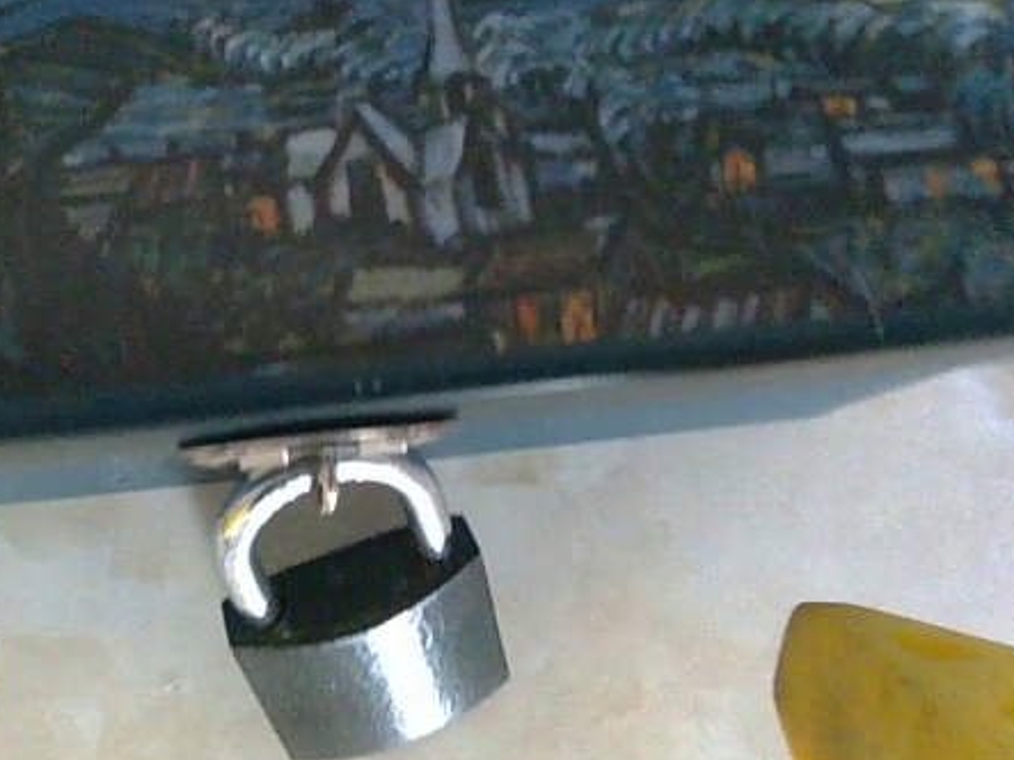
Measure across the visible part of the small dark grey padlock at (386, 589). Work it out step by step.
Real span ≈ 3.1 cm
Endpoints: (229, 642), (479, 559)
Span in pixels = sqrt((479 - 229)^2 + (642 - 559)^2) = 263 px
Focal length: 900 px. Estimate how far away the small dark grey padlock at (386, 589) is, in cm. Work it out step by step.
Depth = focal length * real span / span in pixels = 900 * 3.1 / 263 = 10.6 cm
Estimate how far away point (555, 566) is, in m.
0.13
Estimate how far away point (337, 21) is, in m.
0.07
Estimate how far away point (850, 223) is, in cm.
6.7
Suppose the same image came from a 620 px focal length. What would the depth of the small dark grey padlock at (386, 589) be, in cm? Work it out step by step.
Depth = focal length * real span / span in pixels = 620 * 3.1 / 263 = 7.3 cm
